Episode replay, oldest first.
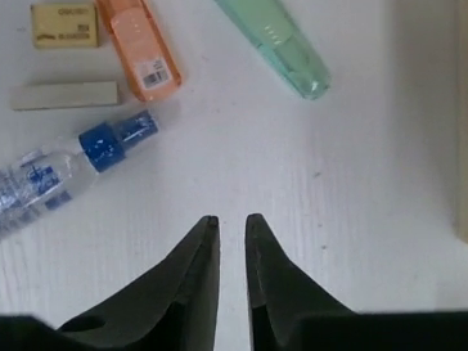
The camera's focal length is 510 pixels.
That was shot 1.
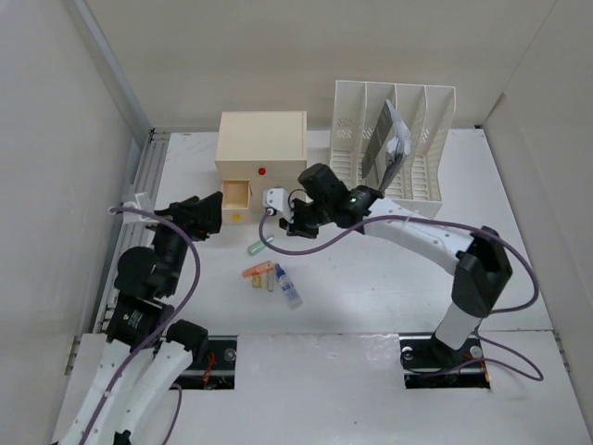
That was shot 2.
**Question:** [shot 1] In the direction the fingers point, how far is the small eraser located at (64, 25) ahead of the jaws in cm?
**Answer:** ~14.2 cm.

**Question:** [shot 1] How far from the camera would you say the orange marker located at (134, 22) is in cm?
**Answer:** ~26.7 cm.

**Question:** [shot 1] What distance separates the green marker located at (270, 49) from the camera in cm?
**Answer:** ~28.0 cm.

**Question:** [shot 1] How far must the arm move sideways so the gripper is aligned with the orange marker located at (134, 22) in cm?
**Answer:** 5.5 cm left.

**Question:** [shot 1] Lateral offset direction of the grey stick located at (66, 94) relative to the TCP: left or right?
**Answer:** Left.

